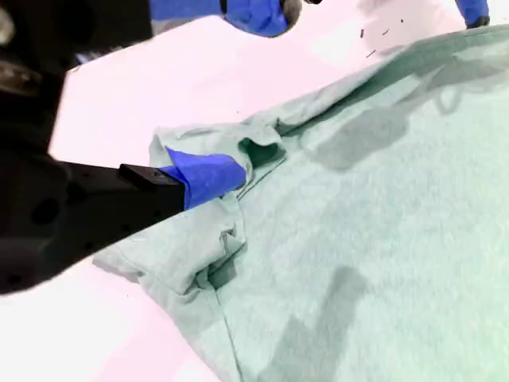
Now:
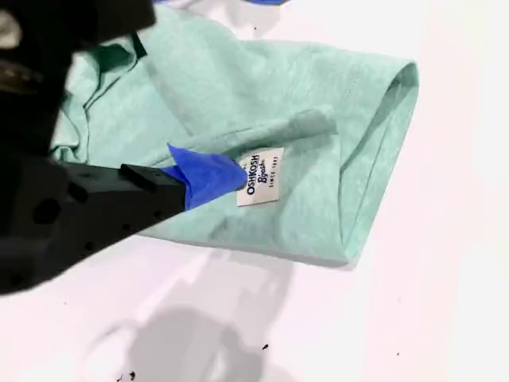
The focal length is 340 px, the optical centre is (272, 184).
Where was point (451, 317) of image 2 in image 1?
out of view
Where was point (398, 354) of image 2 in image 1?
out of view
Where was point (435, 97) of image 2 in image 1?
out of view
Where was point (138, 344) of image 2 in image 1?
out of view
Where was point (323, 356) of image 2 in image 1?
out of view
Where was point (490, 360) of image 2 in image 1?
out of view
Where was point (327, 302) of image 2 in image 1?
out of view
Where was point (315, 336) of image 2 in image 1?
out of view
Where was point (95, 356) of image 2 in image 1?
out of view
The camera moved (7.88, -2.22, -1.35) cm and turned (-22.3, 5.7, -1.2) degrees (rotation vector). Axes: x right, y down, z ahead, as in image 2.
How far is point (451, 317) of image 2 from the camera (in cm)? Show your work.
In image 1: out of view, so can't triangulate
Depth ≈ 10.8 cm
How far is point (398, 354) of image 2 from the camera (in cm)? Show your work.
In image 1: out of view, so can't triangulate
Depth ≈ 11.1 cm
